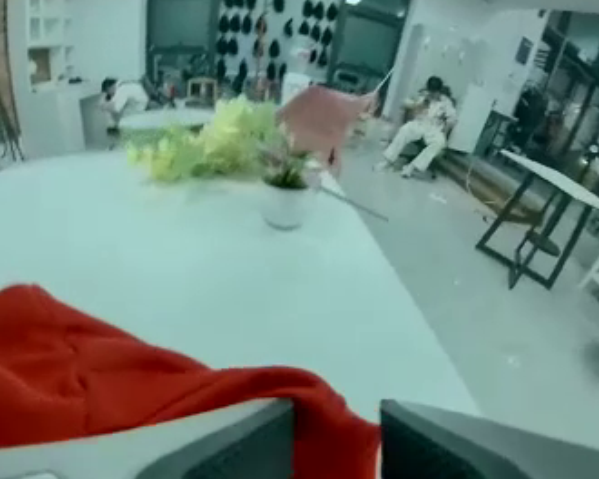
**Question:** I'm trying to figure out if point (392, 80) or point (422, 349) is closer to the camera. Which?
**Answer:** Point (422, 349).

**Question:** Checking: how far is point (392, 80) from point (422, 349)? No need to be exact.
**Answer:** Approx. 15 feet.

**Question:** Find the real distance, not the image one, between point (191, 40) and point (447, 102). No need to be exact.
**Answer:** Approx. 11 feet.

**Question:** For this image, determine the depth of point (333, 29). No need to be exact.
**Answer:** Approx. 11 feet.

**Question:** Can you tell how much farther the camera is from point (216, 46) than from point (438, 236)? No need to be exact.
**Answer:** Approx. 5 feet.

